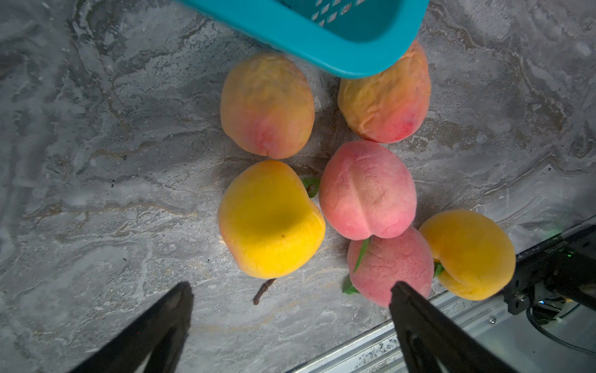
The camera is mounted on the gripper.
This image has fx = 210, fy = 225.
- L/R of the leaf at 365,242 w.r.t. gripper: Right.
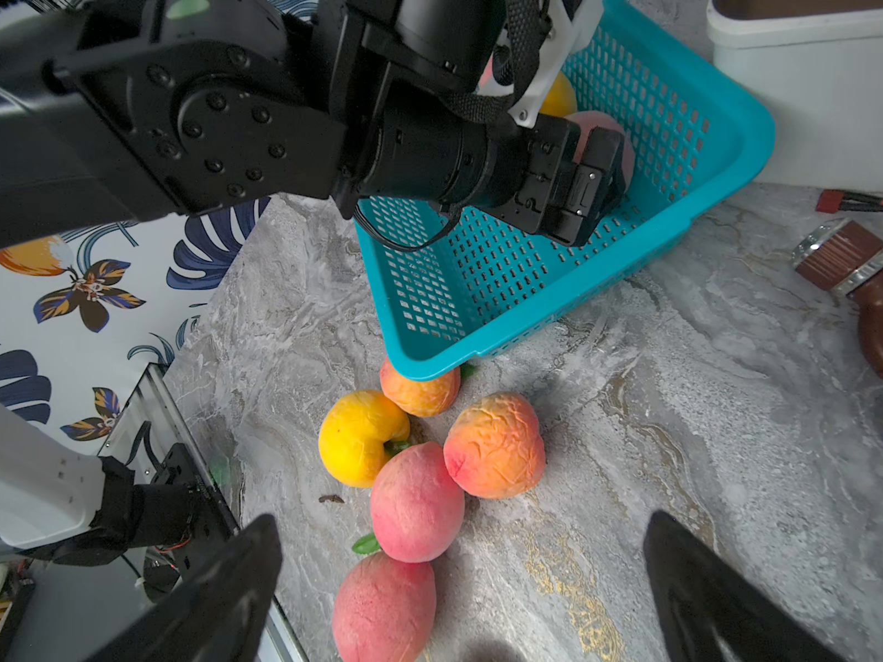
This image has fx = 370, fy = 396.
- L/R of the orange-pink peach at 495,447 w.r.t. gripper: Right.
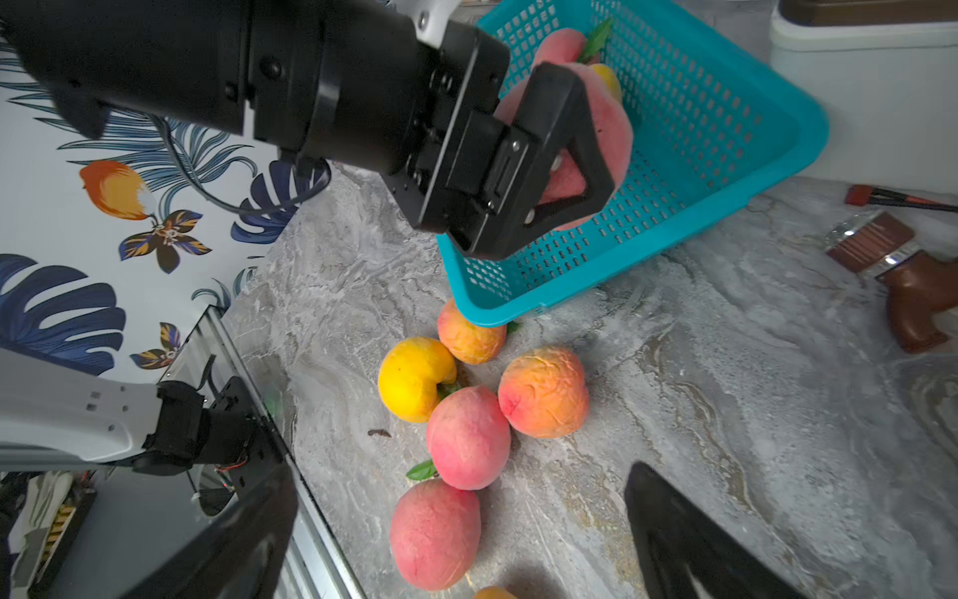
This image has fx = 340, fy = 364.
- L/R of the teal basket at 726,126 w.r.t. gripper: Right.
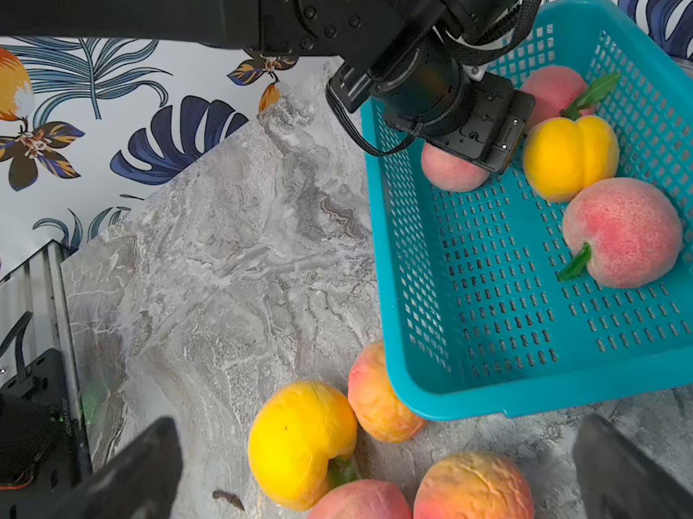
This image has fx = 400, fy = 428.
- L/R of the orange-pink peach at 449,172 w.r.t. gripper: Right.
